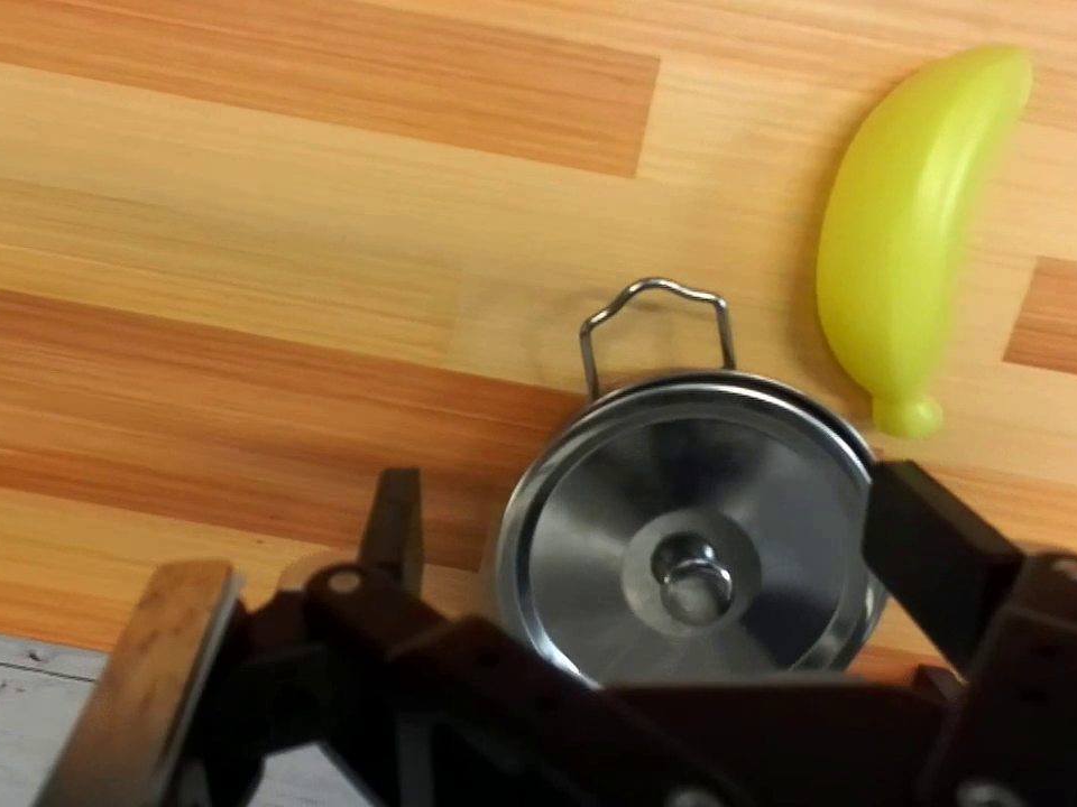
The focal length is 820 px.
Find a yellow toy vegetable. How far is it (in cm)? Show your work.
Pixel: (935, 132)
Opposite edges: (864, 387), (953, 55)
Size in pixels = sqrt((953 - 864)**2 + (387 - 55)**2) = 344 px
Real size ~ 8.3 cm
Distance from the camera = focal length * real size / size in pixels = 820 * 8.3 / 344 = 19.8 cm
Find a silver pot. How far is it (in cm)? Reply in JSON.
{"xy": [680, 573], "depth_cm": 22.7}
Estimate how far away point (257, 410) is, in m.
0.247
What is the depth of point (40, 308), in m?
0.241
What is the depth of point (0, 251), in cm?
23.7
